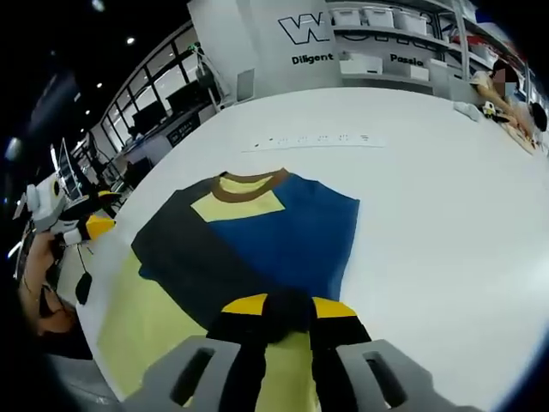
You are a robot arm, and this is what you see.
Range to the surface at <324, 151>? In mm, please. about 256 mm
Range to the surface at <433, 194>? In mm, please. about 211 mm
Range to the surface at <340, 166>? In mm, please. about 237 mm
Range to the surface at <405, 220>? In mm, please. about 187 mm
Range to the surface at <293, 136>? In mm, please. about 281 mm
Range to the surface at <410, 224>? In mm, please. about 183 mm
